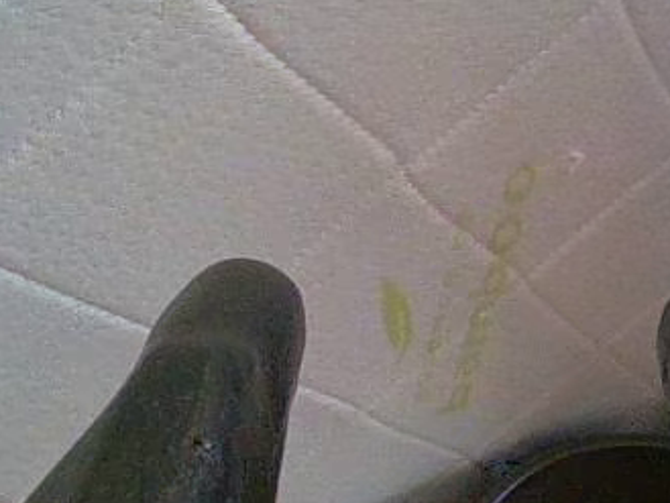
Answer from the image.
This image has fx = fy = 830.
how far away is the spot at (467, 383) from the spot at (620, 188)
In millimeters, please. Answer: 135 mm.
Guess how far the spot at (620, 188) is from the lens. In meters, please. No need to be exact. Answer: 0.39 m.
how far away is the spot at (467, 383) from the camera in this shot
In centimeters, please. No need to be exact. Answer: 45 cm.
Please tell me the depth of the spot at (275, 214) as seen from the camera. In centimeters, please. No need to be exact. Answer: 33 cm.
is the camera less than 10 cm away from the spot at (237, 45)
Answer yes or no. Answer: No.
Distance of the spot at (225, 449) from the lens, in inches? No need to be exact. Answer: 3 in.
